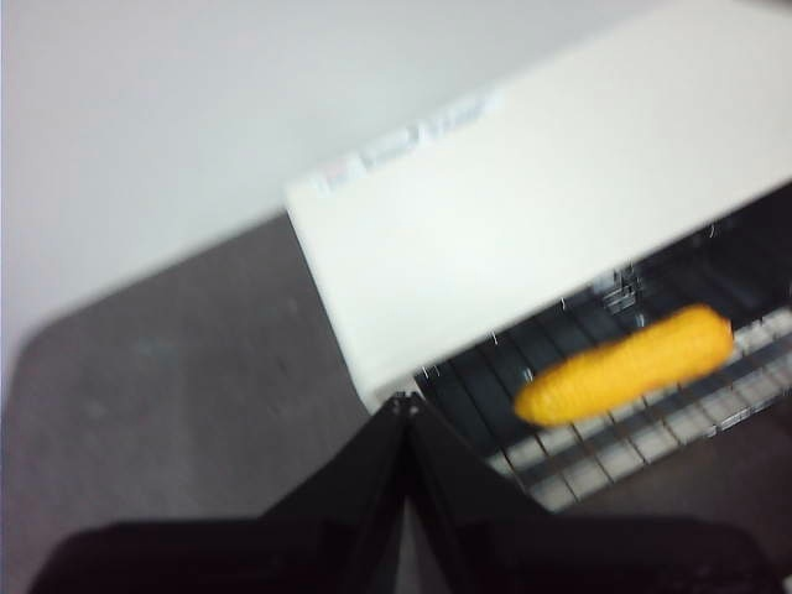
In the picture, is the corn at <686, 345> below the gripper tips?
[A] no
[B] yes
A

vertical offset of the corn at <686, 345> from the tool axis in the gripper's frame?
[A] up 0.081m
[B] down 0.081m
B

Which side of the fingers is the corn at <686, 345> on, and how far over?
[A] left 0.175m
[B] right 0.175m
B

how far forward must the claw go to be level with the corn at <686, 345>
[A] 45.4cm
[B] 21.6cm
B

